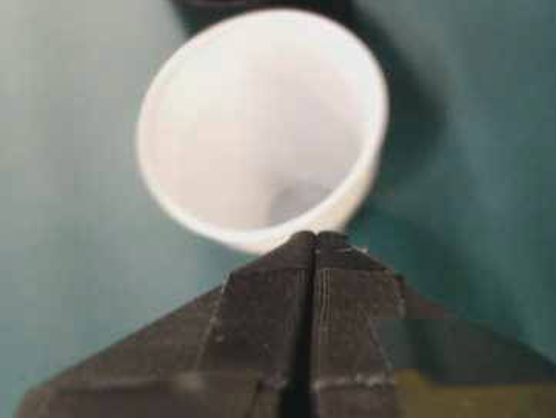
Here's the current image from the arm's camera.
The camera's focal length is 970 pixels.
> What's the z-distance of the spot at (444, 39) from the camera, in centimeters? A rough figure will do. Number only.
39
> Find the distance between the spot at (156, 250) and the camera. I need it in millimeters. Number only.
375
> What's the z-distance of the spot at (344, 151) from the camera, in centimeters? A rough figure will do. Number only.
35
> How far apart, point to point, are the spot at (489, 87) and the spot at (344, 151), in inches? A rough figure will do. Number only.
3
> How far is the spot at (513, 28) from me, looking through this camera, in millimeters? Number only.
384
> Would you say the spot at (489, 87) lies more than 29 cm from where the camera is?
yep
